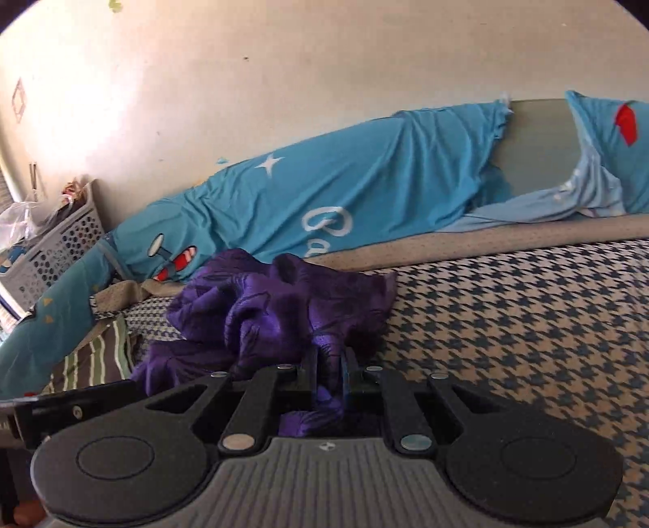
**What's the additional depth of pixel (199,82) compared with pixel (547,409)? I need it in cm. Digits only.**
26

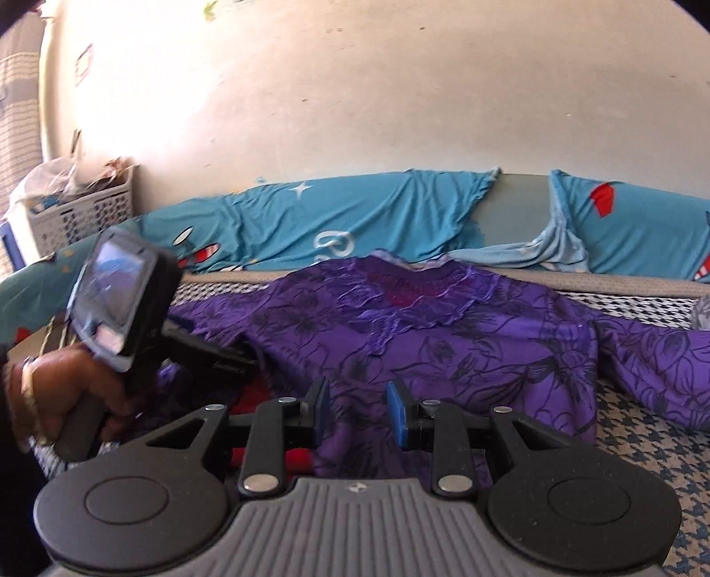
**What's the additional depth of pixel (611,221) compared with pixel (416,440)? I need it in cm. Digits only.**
32

